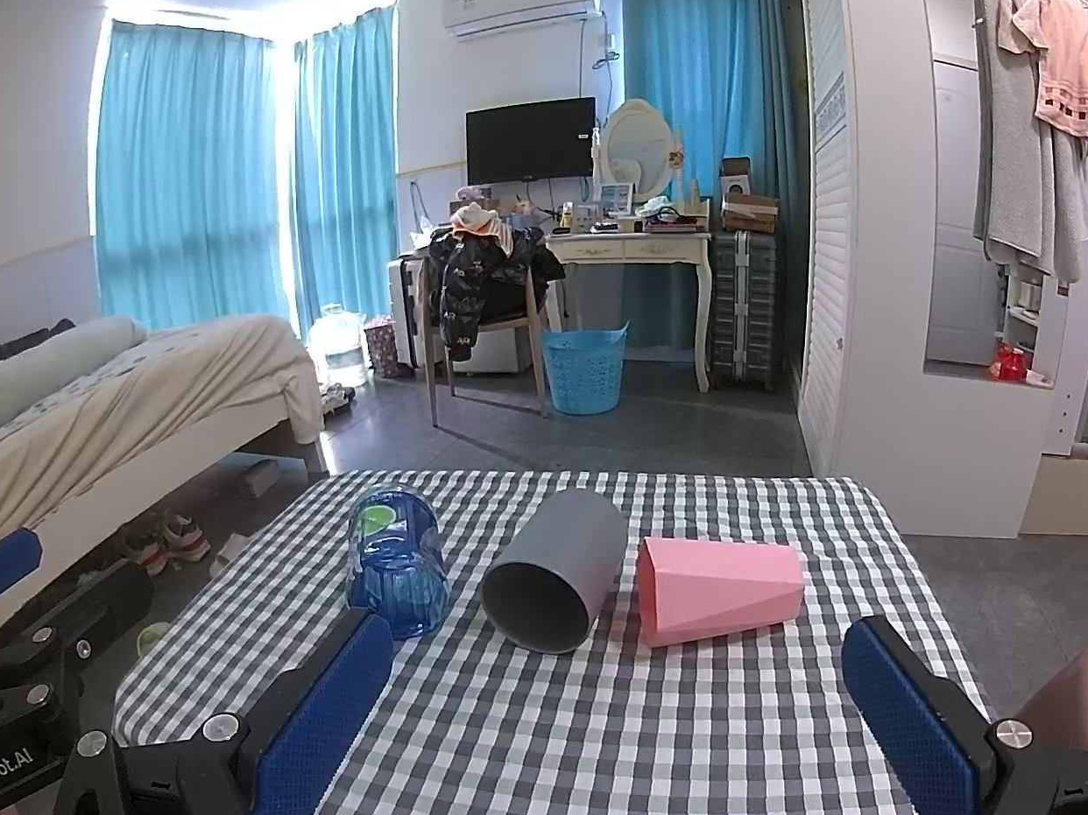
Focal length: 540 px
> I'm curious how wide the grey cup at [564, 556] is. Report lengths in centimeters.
Just about 6.5 centimeters.
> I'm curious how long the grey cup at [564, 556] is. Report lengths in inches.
Probably 4.4 inches.
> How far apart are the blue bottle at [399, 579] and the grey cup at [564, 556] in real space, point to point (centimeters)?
About 10.8 centimeters apart.
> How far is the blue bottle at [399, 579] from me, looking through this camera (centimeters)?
That's 31.0 centimeters.
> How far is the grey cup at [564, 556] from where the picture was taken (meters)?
Estimated at 0.305 meters.
